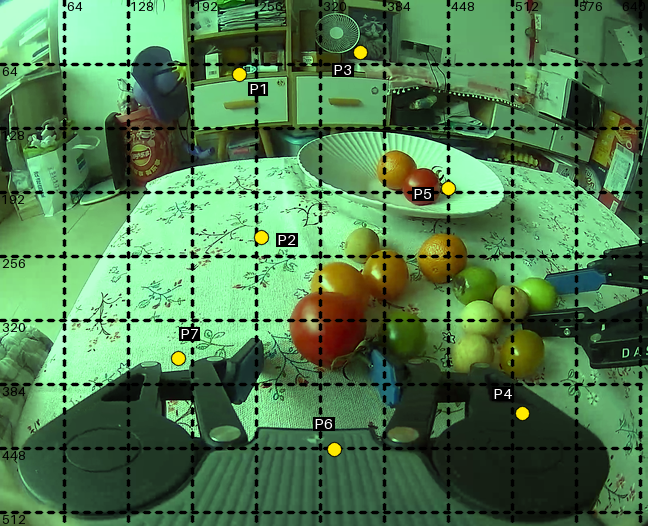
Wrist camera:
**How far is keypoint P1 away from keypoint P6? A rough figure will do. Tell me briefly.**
Just about 119 centimeters.

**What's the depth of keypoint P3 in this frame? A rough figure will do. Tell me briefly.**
It's 104 centimeters away.

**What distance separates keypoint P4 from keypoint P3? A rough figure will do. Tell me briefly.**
About 142 centimeters.

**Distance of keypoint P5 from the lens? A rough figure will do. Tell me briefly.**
That's 29 centimeters.

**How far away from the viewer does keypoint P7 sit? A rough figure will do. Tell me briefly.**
I'd estimate 16 centimeters.

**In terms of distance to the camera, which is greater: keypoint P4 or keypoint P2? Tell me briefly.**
It would be keypoint P2.

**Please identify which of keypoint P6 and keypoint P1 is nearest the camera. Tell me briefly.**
Keypoint P6 is closer.

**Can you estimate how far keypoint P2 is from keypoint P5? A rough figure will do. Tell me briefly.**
About 20 centimeters.

